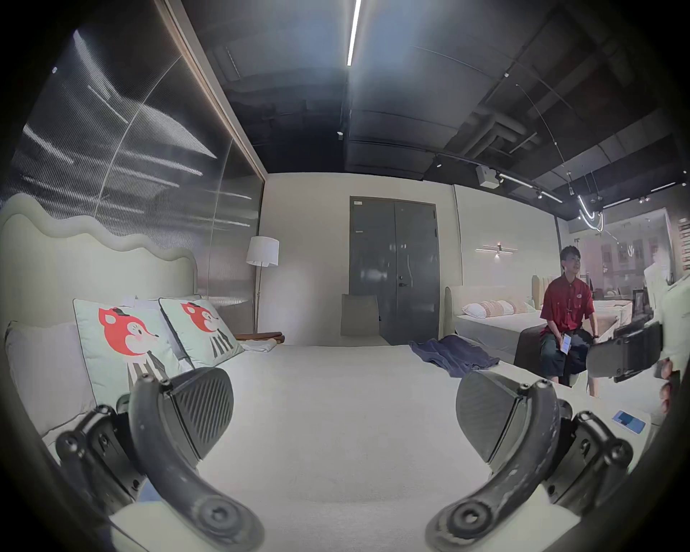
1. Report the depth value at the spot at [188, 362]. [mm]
about 705 millimeters
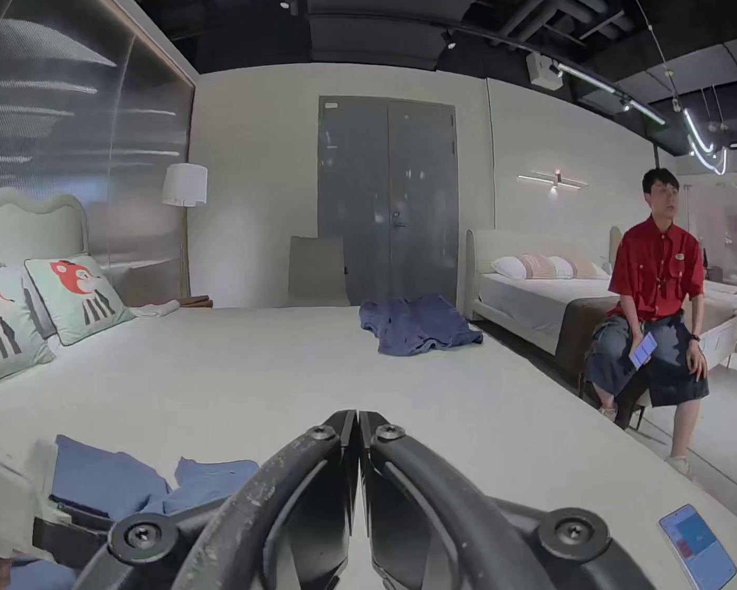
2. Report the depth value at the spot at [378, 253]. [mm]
about 2916 millimeters
